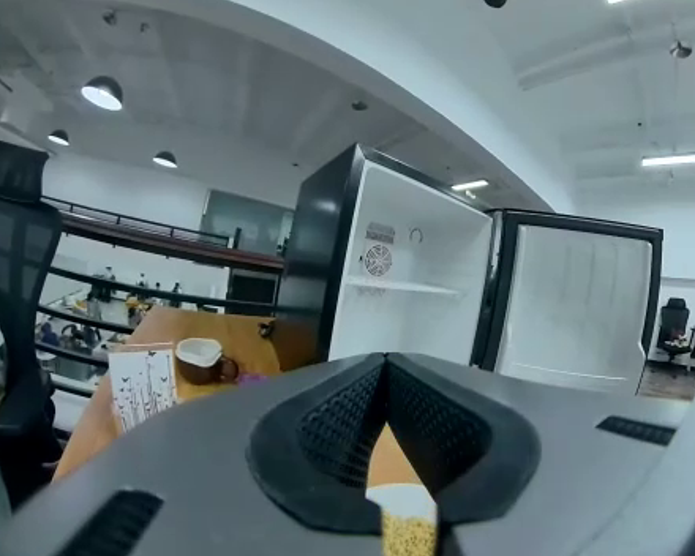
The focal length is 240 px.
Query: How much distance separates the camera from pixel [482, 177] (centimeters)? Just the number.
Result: 346.2
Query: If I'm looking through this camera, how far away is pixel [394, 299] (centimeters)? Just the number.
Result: 66.8
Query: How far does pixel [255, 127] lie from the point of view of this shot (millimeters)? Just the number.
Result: 3225
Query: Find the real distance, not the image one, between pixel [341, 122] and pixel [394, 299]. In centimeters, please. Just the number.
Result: 317.0
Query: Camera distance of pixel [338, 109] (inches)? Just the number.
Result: 103.9
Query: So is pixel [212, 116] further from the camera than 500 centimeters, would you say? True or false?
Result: False
